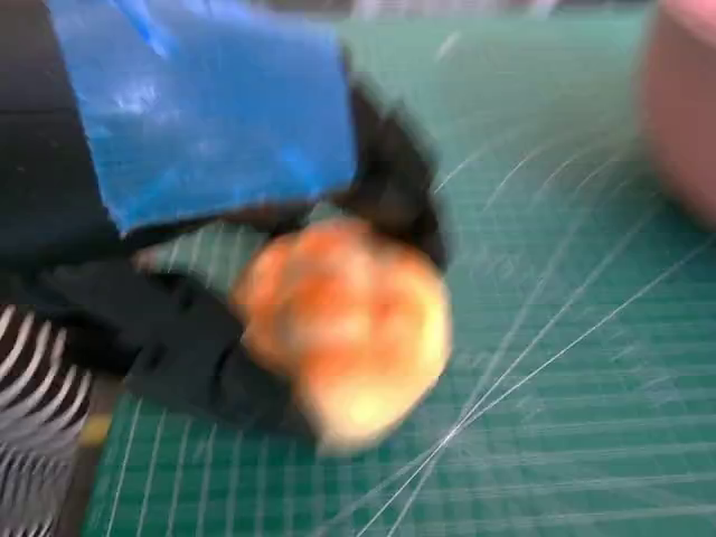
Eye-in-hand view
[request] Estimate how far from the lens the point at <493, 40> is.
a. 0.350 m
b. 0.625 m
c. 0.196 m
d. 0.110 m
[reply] a.
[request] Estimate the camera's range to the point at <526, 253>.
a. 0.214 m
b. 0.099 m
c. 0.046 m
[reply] a.
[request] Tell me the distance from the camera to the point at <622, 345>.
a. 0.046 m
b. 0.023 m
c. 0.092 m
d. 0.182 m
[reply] d.
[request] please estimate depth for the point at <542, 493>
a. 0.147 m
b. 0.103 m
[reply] a.
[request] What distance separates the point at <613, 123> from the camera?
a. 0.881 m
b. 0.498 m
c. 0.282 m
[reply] c.
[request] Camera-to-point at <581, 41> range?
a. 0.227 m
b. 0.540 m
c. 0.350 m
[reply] c.
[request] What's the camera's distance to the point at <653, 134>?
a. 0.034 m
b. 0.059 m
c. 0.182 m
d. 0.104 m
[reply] c.
